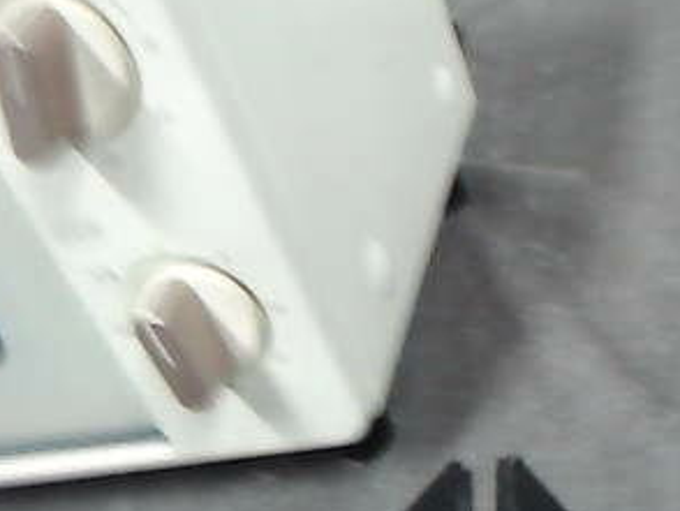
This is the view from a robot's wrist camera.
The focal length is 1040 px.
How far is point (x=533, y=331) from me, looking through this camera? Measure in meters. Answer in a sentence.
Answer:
From the viewpoint of this photo, point (x=533, y=331) is 0.356 m away.
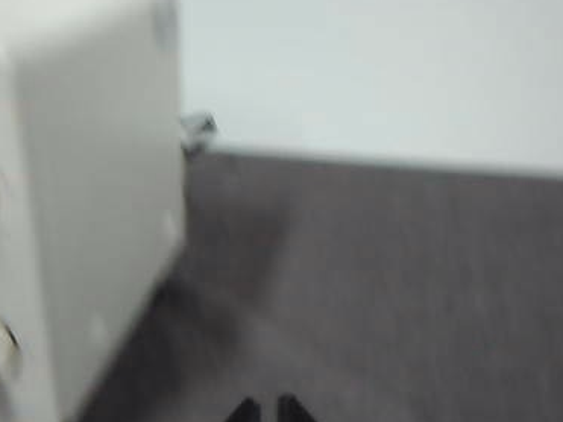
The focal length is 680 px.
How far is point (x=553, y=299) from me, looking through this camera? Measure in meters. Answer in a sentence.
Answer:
From the viewpoint of this photo, point (x=553, y=299) is 0.486 m away.
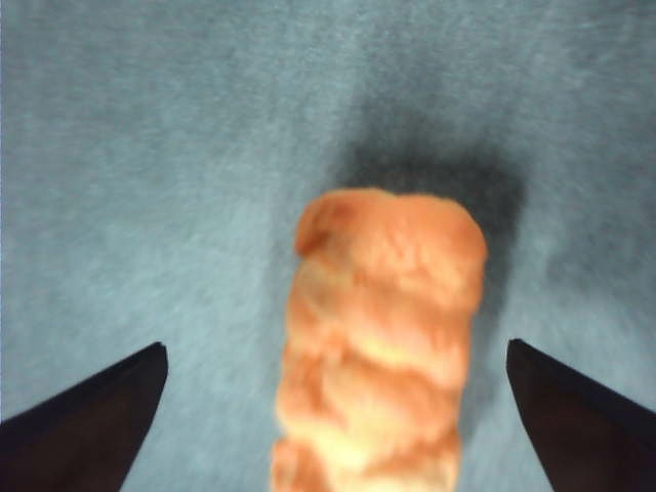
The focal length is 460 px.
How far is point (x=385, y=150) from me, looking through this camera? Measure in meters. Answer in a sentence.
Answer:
From the viewpoint of this photo, point (x=385, y=150) is 0.155 m away.
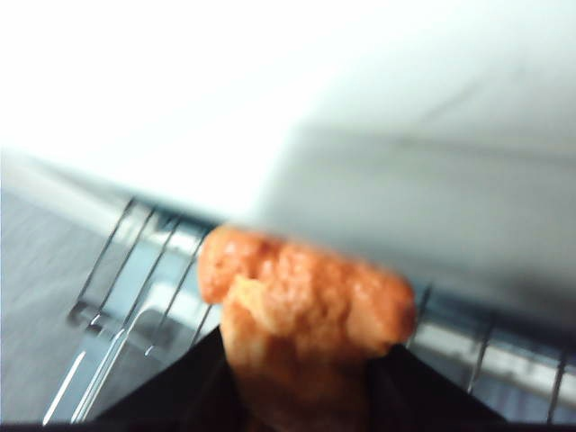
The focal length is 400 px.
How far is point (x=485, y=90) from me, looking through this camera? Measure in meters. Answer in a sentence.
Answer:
From the viewpoint of this photo, point (x=485, y=90) is 0.061 m away.
